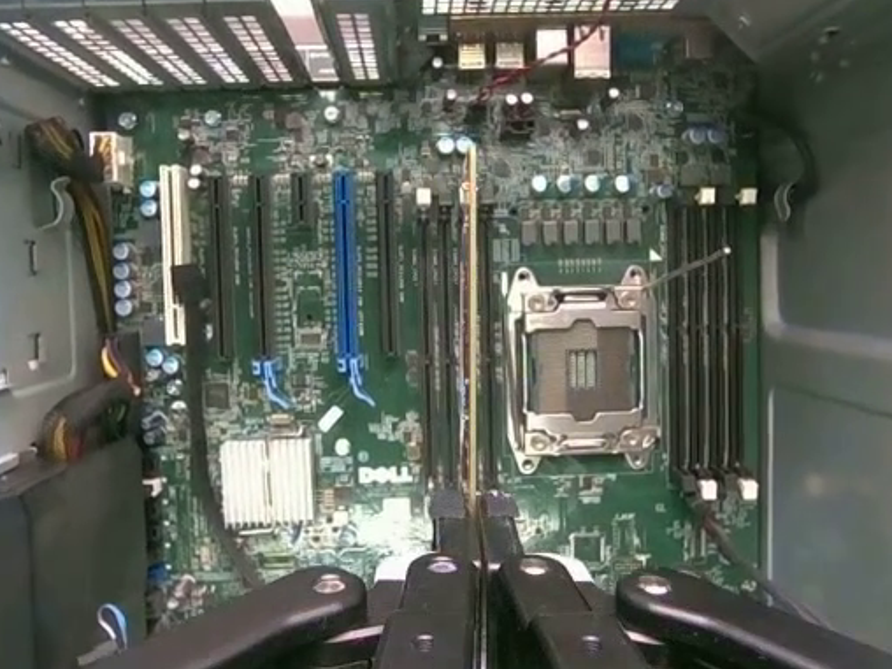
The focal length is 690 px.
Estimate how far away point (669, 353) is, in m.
0.35
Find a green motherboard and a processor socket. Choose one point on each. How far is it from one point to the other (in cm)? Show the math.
Green motherboard: at (618, 178), depth ≈ 34.0 cm
Processor socket: at (580, 362), depth ≈ 34.8 cm
Difference across the image ≈ 9.3 cm
Depth difference = 34.8 − 34.0 = 0.8 cm
Total distance = √(difference across the image² + depth difference²) = √(9.3² + 0.8²) = 9.3 cm
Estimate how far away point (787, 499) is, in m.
0.33
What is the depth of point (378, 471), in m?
0.35
